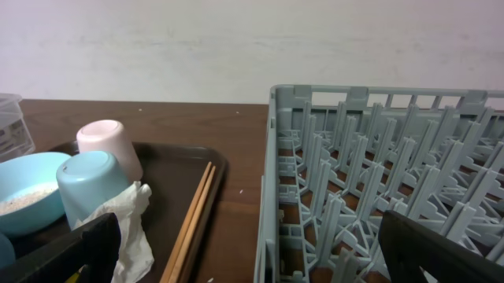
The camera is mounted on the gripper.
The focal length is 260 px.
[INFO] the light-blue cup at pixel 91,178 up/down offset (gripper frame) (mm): down by 64
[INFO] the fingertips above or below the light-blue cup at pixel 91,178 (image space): below
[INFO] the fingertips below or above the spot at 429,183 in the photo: below
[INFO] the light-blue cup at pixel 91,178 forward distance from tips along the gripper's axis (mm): 135
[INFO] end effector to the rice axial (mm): 208
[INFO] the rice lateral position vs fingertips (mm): left by 282
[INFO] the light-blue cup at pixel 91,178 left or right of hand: left
